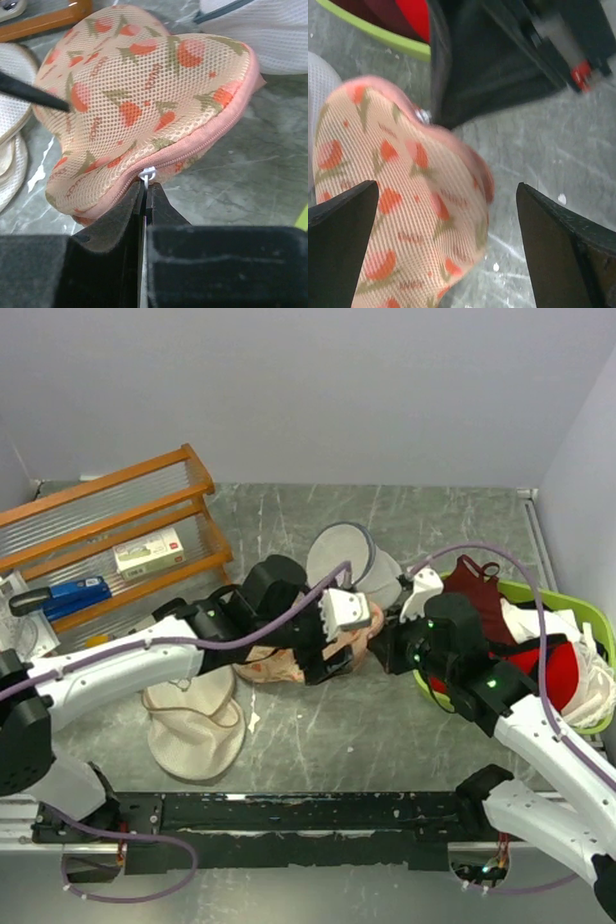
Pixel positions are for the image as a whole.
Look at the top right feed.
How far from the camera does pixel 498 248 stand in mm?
311

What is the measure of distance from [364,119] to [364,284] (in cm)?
12.6

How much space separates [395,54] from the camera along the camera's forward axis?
0.365 m

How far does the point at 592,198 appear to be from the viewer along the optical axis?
31.3 cm

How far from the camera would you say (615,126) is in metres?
0.326

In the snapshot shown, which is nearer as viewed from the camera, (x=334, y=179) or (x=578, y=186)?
(x=334, y=179)

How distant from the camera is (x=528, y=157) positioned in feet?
1.073

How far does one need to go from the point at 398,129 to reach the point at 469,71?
0.220ft

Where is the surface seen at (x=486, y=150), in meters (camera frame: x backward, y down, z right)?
(-0.332, -0.004, 0.029)

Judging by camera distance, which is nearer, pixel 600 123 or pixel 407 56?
pixel 600 123

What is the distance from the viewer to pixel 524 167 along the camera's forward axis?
0.325m

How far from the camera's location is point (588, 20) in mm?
89

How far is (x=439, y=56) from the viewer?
0.121 m

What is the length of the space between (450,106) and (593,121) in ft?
0.794

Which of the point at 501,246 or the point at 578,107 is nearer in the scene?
the point at 501,246

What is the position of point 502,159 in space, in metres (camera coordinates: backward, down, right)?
(-0.329, 0.006, 0.047)

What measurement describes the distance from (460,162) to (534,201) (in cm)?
5.7

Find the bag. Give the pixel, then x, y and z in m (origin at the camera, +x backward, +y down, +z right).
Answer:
[405,218], at (-0.188, 0.044, -0.039)
